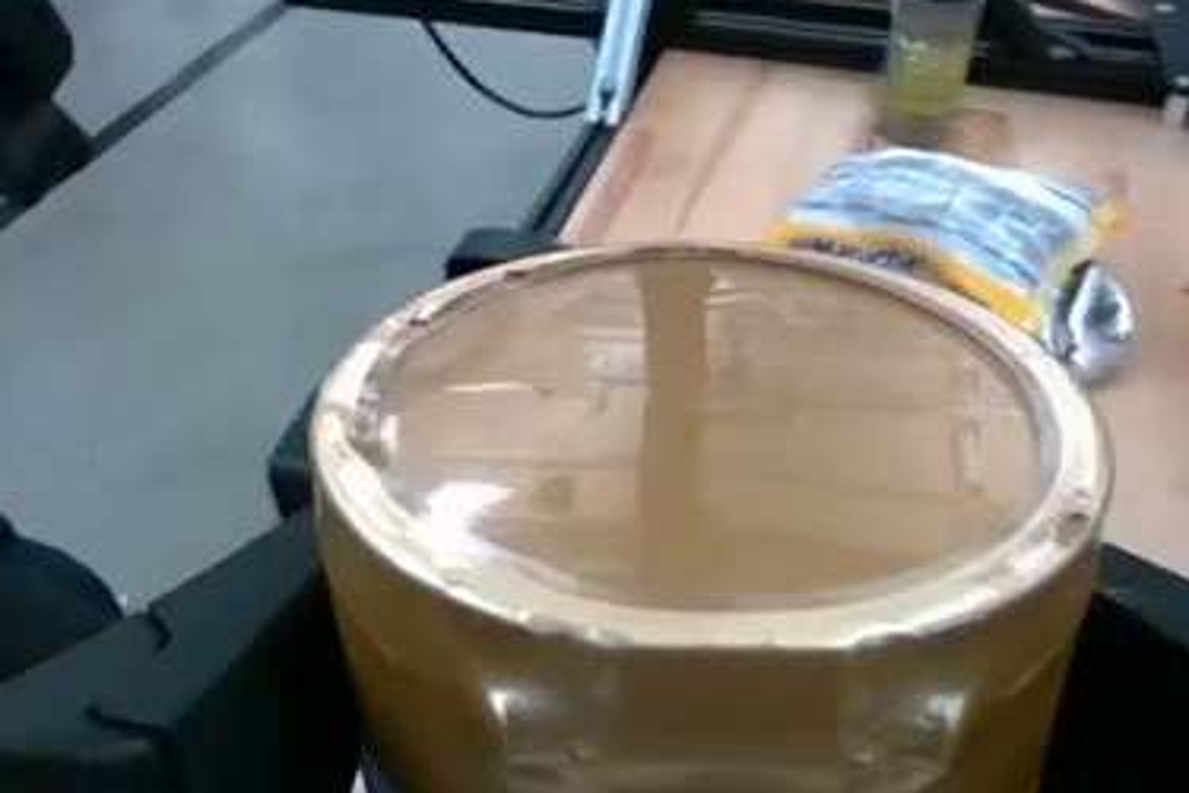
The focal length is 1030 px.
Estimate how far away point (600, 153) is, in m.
0.58
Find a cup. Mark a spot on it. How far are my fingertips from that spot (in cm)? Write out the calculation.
Where the fingertips would meet: at (681, 530), depth ≈ 10.9 cm
Cup: at (702, 572), depth ≈ 7.6 cm
Forward = object depth - fingertip depth = 7.6 - 10.9 = -3.3 cm
Right of the fingertips ≈ -0.2 cm
Down from the fingertips ≈ -0.3 cm
Total distance = sqrt(forward^2 + right^2 + down^2) = sqrt((-3.3)^2 + (-0.2)^2 + (-0.3)^2) = 3.3 cm
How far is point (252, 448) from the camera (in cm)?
155.4
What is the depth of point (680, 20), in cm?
67.0
